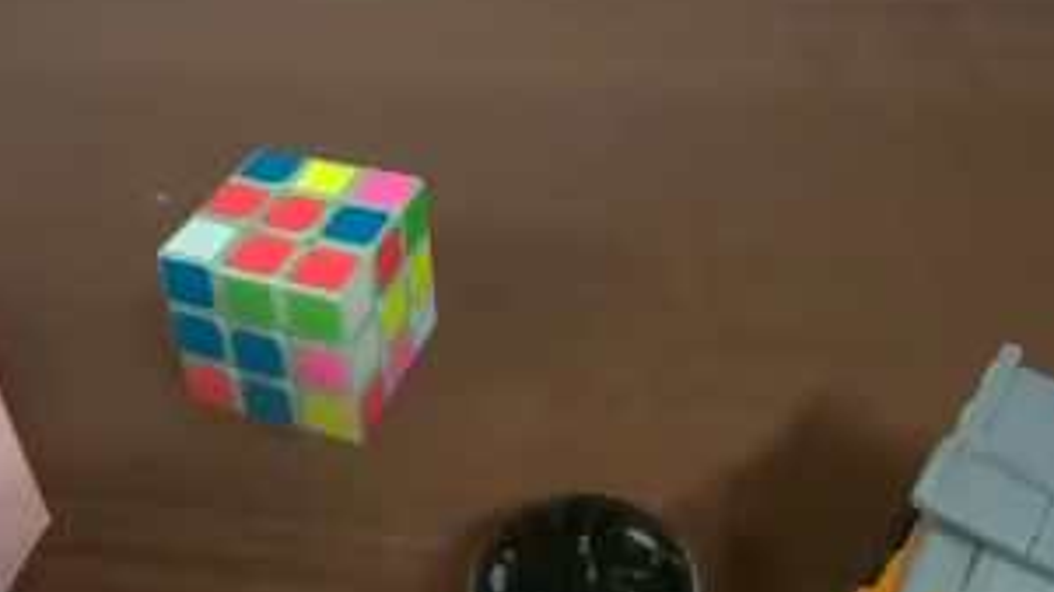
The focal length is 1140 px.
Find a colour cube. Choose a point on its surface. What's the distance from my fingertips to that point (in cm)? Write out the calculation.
Where the fingertips would meet: at (537, 571), depth ≈ 9.5 cm
Colour cube: at (295, 264), depth ≈ 30.1 cm
Forward = object depth − fingertip depth = 30.1 − 9.5 = 20.6 cm
Right of the fingertips ≈ -6.4 cm
Down from the fingertips ≈ -0.6 cm
Total distance = √(forward² + right² + down²) = √(20.6² + (-6.4)² + (-0.6)²) = 21.6 cm
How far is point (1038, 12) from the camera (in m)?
0.546
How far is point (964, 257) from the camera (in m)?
0.390
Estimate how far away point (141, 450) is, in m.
0.322
